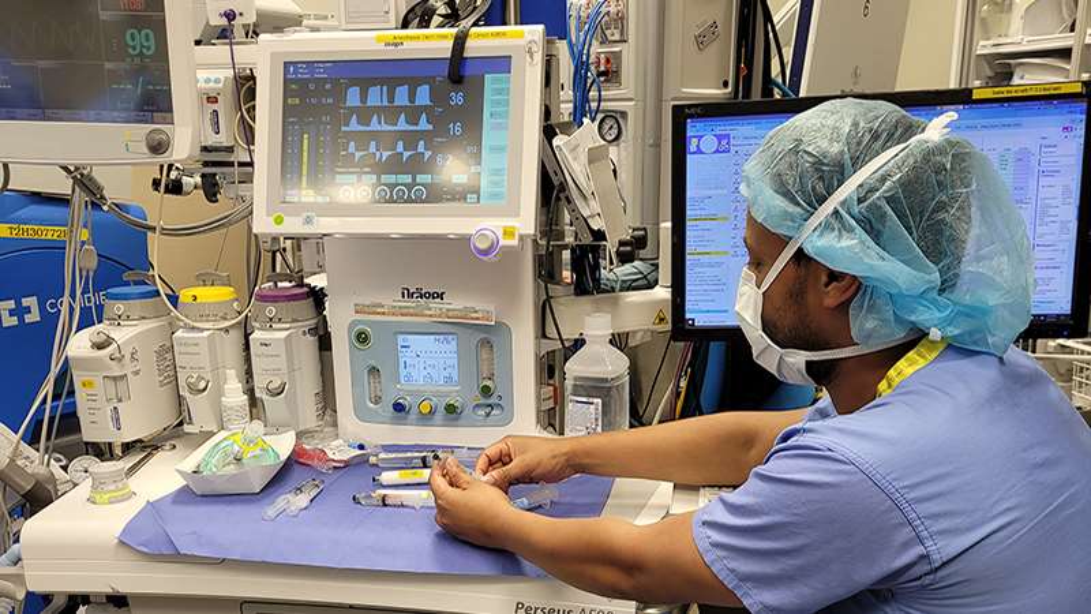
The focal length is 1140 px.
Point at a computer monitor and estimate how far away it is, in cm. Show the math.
Pixel: (398, 133)
Edge pixels: (259, 143), (540, 124)
Span in the image = sqrt((540 - 259)^2 + (143 - 124)^2) = 282 px
True span: about 36.4 cm
Depth = focal length * true span / span in the image = 1140 * 36.4 / 282 = 147.1 cm
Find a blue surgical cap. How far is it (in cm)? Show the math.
Pixel: (900, 224)
Edge pixels: (775, 131), (1028, 319)
Span in the image = sqrt((1028 - 775)^2 + (319 - 131)^2) = 315 px
True span: about 31.7 cm
Depth = focal length * true span / span in the image = 1140 * 31.7 / 315 = 114.7 cm
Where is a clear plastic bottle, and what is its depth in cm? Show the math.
Pixel: (596, 382)
Edge pixels: (593, 433), (600, 314)
Span in the image = sqrt((600 - 593)^2 + (433 - 314)^2) = 119 px
True span: about 16.5 cm
Depth = focal length * true span / span in the image = 1140 * 16.5 / 119 = 158.1 cm
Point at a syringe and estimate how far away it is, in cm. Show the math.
Pixel: (422, 459)
Edge pixels: (370, 461), (479, 455)
Span in the image = sqrt((479 - 370)^2 + (461 - 455)^2) = 109 px
True span: about 14.7 cm
Depth = focal length * true span / span in the image = 1140 * 14.7 / 109 = 153.7 cm
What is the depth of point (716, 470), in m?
1.46
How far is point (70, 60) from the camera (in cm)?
145.5
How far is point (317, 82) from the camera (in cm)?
149.0
